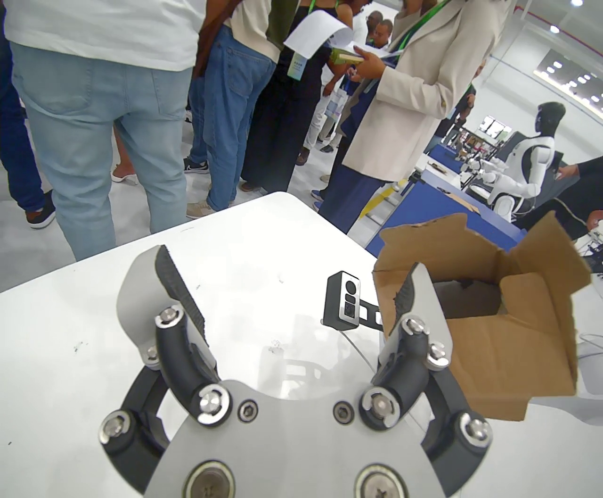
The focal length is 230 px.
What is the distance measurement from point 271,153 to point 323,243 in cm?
129.0

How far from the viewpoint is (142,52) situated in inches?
17.57

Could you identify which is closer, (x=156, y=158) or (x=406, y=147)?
(x=156, y=158)

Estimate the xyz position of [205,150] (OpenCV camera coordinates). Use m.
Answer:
(-0.648, -0.768, 1.635)

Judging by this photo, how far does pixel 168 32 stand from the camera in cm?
45.2

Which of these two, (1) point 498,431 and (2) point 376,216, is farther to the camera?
(2) point 376,216

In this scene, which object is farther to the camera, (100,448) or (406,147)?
(406,147)

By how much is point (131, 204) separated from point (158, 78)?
3.444 ft

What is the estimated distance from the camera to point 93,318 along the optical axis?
0.302 m

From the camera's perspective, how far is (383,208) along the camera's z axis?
2630 millimetres

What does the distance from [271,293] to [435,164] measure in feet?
7.441

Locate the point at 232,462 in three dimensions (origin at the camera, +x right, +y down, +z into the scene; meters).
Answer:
(-0.014, 0.046, 0.048)

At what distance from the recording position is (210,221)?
518mm

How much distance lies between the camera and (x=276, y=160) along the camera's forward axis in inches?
65.01

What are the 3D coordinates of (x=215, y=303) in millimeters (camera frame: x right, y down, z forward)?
(-133, 84, 384)

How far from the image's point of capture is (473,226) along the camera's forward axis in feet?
3.098

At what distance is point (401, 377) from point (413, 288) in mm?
46

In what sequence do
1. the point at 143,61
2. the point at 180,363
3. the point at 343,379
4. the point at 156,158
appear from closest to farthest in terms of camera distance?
the point at 180,363
the point at 343,379
the point at 143,61
the point at 156,158

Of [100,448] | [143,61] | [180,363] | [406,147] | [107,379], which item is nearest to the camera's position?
[180,363]

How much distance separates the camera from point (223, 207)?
143.6cm

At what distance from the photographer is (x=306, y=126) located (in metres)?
1.519

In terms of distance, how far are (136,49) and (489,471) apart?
1070 mm

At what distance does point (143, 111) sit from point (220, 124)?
1.832ft
